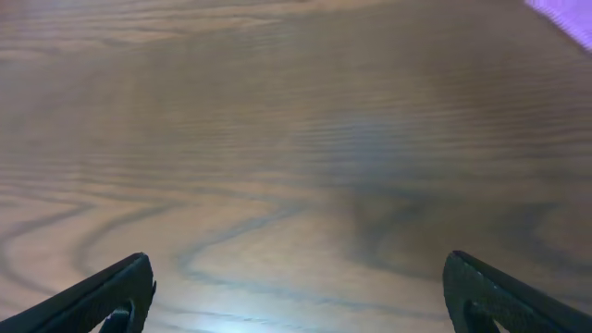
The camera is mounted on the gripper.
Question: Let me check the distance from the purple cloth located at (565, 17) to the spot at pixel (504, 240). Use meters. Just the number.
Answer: 0.178

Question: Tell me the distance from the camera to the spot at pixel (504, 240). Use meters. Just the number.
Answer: 0.187

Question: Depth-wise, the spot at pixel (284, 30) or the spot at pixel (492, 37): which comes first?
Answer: spot at pixel (492, 37)

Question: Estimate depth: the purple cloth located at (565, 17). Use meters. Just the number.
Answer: 0.223

